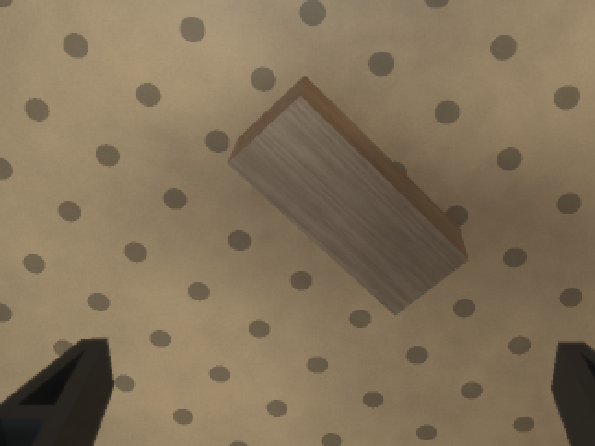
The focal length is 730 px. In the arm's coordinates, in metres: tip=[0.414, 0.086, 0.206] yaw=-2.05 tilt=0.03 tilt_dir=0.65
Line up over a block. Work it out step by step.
Block: at (349, 198)
Going straight down, the gripper lands at: (343, 108)
Error right in the picture: about 0.003 m
Error up in the picture: about -0.025 m
Picture right, in the arm's axes = (cos(yaw), sin(yaw)) = (cos(-2.05), sin(-2.05)) = (-0.461, -0.887)
Picture up, in the arm's axes = (-sin(yaw), cos(yaw)) = (0.887, -0.461)
Move = error right * picture right + error up * picture up = 0.003 * (-0.461, -0.887) + (-0.025) * (0.887, -0.461) = (-0.024, 0.009) m
New position = tip + move = (0.414, 0.086) + (-0.024, 0.009) = (0.390, 0.095) m
Length of the move = sqrt((-0.024)^2 + 0.009^2) = 0.026 m
Already lined up (within 0.02 m)? 0.026 >= 0.02, so no
